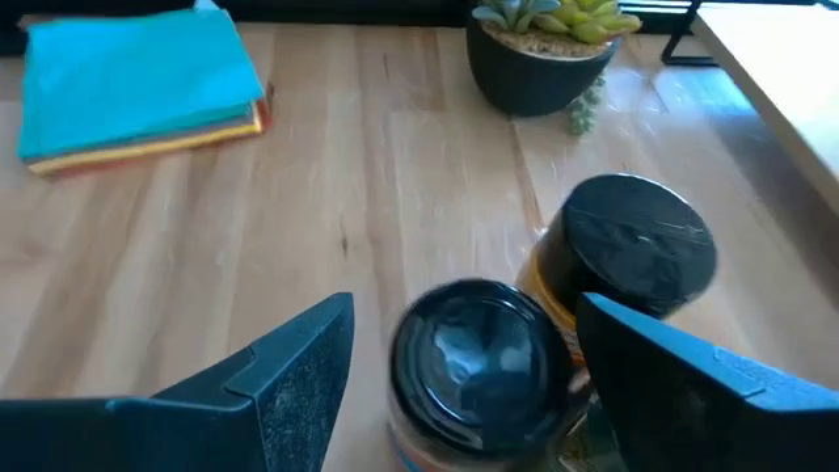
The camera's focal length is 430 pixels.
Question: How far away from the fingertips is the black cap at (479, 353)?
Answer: Roughly 0.5 inches

